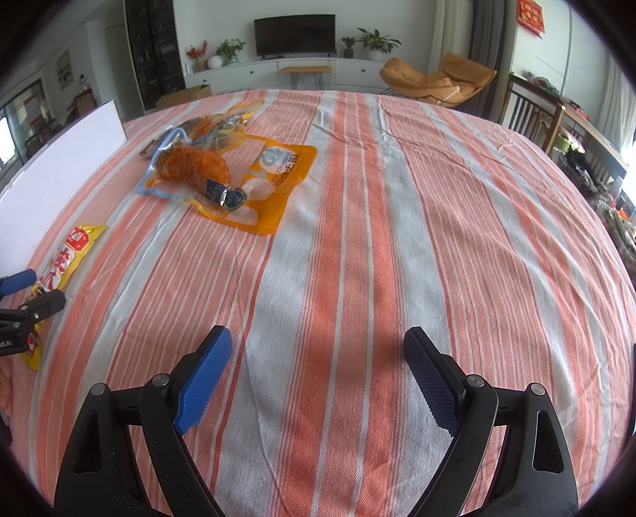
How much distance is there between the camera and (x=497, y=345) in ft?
0.349

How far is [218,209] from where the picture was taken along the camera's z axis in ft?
0.581

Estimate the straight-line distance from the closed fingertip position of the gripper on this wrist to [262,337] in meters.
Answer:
0.030

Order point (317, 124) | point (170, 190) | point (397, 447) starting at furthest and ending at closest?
point (317, 124), point (170, 190), point (397, 447)

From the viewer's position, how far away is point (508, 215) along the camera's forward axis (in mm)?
174

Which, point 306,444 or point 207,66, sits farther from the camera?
point 207,66

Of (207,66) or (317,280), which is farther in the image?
(207,66)

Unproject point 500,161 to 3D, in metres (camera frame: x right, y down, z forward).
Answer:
(0.255, -0.140, 0.244)

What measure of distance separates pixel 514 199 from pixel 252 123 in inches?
13.29

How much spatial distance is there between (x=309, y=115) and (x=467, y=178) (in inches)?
8.92

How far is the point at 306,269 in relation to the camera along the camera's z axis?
0.142m

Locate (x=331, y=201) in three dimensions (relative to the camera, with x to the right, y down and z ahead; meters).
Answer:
(0.012, -0.046, 0.179)

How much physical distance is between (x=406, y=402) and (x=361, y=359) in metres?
0.031

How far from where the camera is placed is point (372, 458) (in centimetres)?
7.9

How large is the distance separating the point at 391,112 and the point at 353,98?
0.288ft

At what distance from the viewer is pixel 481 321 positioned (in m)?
0.116

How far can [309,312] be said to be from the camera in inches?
4.94

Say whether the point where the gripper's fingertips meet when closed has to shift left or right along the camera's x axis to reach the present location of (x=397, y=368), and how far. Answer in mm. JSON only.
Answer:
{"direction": "right", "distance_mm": 38}

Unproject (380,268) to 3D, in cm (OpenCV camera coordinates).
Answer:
(3.9, 0.3, 14.1)

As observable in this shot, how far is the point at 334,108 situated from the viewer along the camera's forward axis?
0.322m

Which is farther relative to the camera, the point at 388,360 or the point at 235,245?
the point at 235,245

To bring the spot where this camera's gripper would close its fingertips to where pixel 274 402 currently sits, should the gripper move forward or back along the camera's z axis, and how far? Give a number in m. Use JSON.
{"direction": "back", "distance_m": 0.032}

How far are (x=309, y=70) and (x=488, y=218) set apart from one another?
2.427 meters

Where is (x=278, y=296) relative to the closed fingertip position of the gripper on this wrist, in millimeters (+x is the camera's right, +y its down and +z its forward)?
(-20, -19, 2)

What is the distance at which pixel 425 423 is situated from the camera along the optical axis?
8.7 centimetres

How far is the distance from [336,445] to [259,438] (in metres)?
0.034

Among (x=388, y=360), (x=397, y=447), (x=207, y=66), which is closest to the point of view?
(x=397, y=447)
